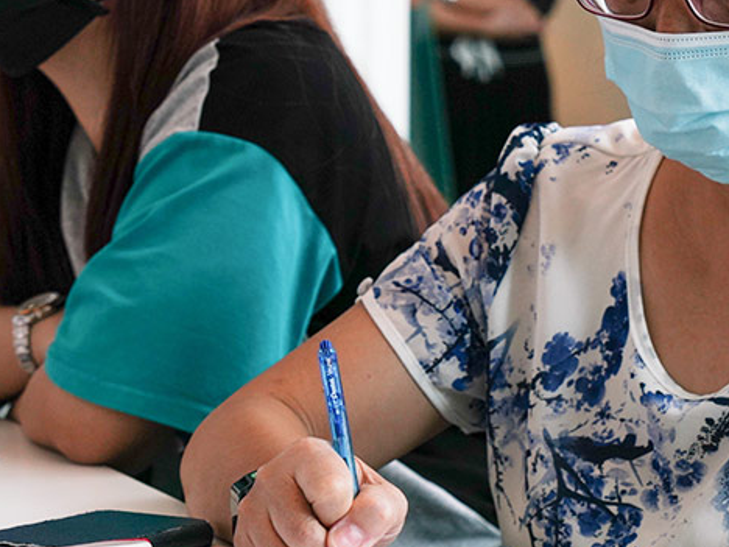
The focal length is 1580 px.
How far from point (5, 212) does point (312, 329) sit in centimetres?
42

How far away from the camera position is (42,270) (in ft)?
6.12

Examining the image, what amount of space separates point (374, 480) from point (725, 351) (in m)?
0.30

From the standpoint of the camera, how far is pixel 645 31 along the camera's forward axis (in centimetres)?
116

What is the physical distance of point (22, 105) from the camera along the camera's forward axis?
1.92m

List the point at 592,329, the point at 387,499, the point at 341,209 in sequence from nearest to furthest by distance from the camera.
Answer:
the point at 387,499 < the point at 592,329 < the point at 341,209

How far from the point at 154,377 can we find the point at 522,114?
2904 mm

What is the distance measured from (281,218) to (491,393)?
13.2 inches

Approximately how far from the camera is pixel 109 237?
1.76m

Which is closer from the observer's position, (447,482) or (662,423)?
(662,423)

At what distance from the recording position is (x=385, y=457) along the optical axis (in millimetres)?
1361

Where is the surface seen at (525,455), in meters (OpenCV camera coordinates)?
(0.13, 0.15, 1.30)

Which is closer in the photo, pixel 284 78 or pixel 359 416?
pixel 359 416

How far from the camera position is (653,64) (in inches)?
46.1

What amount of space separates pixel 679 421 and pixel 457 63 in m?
3.15

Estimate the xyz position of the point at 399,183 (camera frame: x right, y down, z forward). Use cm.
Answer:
(4, -10, 172)

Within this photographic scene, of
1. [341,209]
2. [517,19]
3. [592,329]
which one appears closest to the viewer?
[592,329]

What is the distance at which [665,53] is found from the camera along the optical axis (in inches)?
45.7

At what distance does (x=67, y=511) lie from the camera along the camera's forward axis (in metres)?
1.30

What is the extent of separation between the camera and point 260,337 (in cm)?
156

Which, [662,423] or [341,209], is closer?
[662,423]

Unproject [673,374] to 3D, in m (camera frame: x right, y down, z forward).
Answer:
(0.24, 0.08, 1.21)

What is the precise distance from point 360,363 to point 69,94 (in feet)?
2.30
